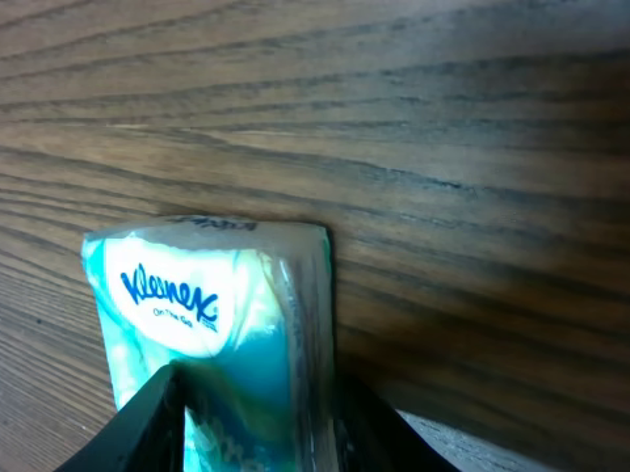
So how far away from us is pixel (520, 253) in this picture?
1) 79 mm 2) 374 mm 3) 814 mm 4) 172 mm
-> 1
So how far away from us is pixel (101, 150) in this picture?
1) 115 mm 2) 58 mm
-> 1
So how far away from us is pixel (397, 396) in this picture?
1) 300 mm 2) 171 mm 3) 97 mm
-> 3
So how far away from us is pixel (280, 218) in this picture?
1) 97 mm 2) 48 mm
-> 1
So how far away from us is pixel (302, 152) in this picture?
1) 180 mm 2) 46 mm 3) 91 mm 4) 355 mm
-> 3
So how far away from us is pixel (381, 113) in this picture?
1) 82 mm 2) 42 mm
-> 1
